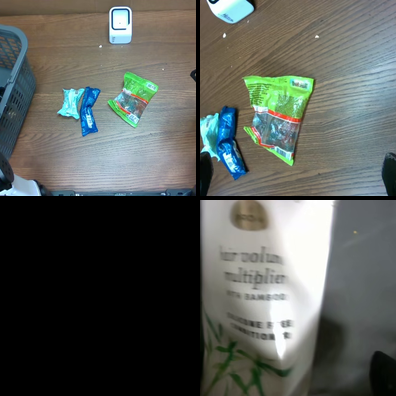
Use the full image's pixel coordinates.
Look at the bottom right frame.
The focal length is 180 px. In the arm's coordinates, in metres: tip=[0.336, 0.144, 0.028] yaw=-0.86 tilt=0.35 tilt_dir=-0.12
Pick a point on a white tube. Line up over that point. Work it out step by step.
White tube: pixel (265, 293)
Where the gripper would land: (280, 361)
Offset right in the picture ≈ -0.009 m
Offset up in the picture ≈ 0.040 m
Picture right, in the arm's axes = (cos(yaw), sin(yaw)) = (cos(-0.86), sin(-0.86)) = (0.652, -0.758)
Picture up, in the arm's axes = (-sin(yaw), cos(yaw)) = (0.758, 0.652)
Move = offset right · picture right + offset up · picture up = -0.009 · (0.652, -0.758) + 0.040 · (0.758, 0.652) = (0.024, 0.033) m
Target = tip + move = (0.336, 0.144) + (0.024, 0.033) = (0.360, 0.177) m
Distance to move = √(0.024² + 0.033²) = 0.041 m
Lined up before moving (within 0.02 m)? 0.041 ≥ 0.02, so no
